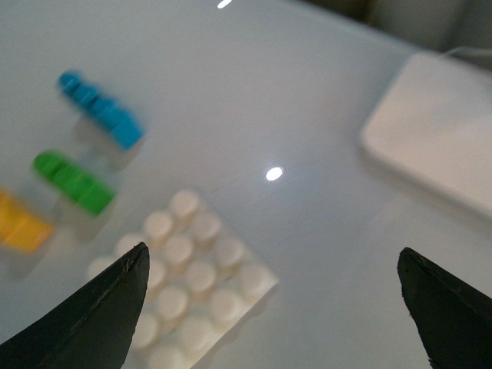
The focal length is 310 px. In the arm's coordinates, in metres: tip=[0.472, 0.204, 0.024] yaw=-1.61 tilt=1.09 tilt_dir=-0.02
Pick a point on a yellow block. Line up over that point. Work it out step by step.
Yellow block: at (23, 227)
Spot straight below the gripper: (259, 336)
Offset right in the image ≈ -0.226 m
Offset up in the image ≈ 0.087 m
Image right, in the arm's axes = (cos(yaw), sin(yaw)) = (cos(-1.61), sin(-1.61)) = (-0.039, -0.999)
Image up, in the arm's axes = (-sin(yaw), cos(yaw)) = (0.999, -0.039)
Move = offset right × image right + offset up × image up = -0.226 × (-0.039, -0.999) + 0.087 × (0.999, -0.039) = (0.096, 0.222) m
New position = tip + move = (0.472, 0.204) + (0.096, 0.222) = (0.568, 0.426) m
Distance to move = √(0.096² + 0.222²) = 0.242 m
Lined up before the move (within 0.02 m)? 0.242 ≥ 0.02, so no
